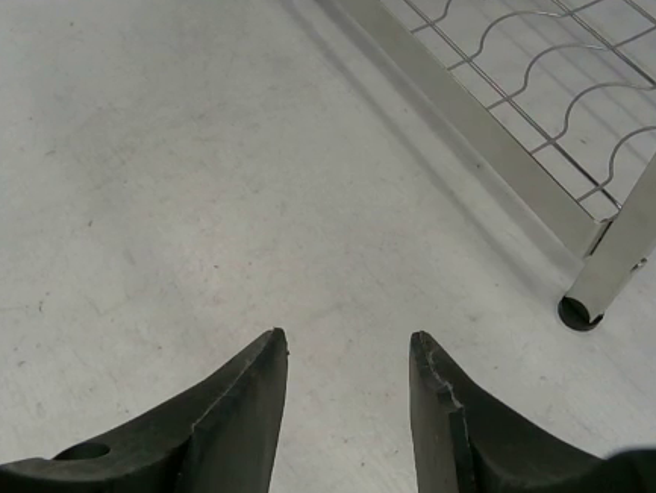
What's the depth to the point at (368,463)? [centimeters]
28.0 cm
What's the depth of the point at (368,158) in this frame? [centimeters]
38.0 cm
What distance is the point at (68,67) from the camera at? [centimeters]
44.1 cm
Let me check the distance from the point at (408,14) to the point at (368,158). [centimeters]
14.1 cm
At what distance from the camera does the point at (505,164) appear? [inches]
11.8 in
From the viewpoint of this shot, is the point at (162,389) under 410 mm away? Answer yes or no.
Yes
